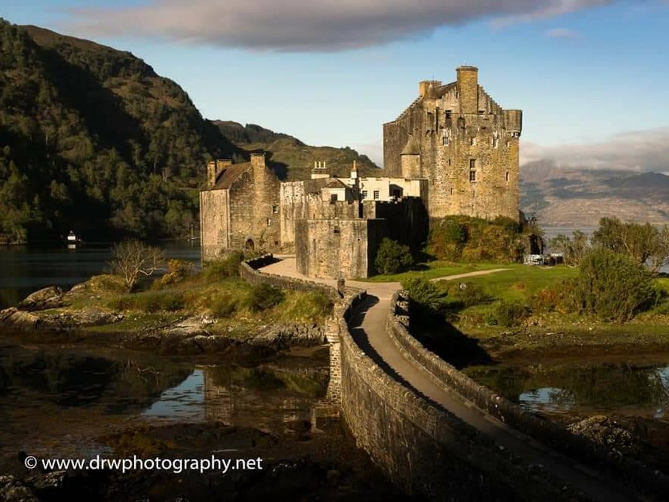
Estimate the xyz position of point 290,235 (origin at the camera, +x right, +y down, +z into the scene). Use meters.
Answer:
(-3.38, -1.15, 66.91)

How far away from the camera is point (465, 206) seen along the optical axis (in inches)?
2352

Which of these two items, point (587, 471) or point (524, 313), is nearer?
point (587, 471)

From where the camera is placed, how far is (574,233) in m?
67.6

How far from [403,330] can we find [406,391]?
9301mm

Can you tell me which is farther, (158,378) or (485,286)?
(485,286)

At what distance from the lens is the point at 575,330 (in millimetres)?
42742

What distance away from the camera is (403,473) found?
19.9 metres

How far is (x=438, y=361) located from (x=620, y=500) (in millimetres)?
10417

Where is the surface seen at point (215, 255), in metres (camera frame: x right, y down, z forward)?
(-9.37, 0.37, 69.52)

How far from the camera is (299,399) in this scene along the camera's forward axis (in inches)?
1241

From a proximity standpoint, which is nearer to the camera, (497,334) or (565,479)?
(565,479)

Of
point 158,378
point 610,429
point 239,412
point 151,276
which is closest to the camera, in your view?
point 610,429

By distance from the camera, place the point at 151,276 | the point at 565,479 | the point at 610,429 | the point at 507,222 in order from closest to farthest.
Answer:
the point at 565,479 → the point at 610,429 → the point at 507,222 → the point at 151,276

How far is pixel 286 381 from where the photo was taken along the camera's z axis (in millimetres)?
34893

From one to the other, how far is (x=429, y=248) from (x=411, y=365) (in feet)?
107

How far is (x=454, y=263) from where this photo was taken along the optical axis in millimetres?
55810

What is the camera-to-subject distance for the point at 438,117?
59346 millimetres

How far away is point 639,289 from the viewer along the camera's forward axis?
45.1m

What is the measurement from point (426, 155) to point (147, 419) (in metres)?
35.6

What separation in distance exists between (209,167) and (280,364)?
1514 inches

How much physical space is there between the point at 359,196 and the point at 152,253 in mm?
26011

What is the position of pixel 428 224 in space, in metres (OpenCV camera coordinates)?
(6.35, -1.78, 59.38)
